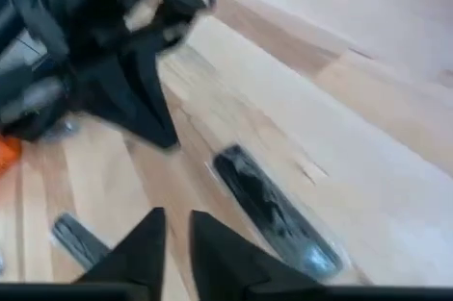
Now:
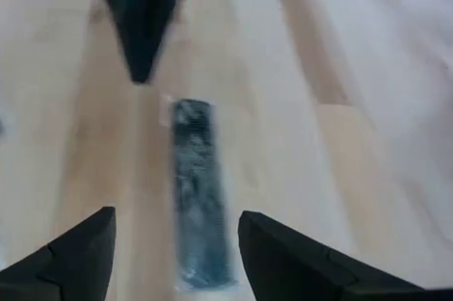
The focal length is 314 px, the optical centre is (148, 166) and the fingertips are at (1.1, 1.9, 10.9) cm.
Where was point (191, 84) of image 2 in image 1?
[216, 137]
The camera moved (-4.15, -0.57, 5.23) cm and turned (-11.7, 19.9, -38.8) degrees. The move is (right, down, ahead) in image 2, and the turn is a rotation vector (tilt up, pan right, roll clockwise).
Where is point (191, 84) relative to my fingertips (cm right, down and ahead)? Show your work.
In image 1: (216, 137)
Lens distortion: small
Corrected for the turn = (216, 137) rotated by (11.7, -19.9, 38.8) degrees = (138, 90)
Parallax in x = 138 - 191 = -53 px
Pixels from centre = 138 - 148 = -10 px
Depth = (focal length * move right - pixels from centre * move ahead) / parallax = (314 * (-4.15) - (-10) * 5.23) / (-53) = (-1303.1 - (-52.3)) / (-53) = -1250.8 / (-53) = 23.6 cm
Right of the camera: about 3.3 cm
Down from the camera: about -6.3 cm
Offset = (right, down, depth) - fingertips = (3.3, -6.3, 23.6) - (1.1, 1.9, 10.9) = (2.2, -8.2, 12.7) cm
Between the fingers? no
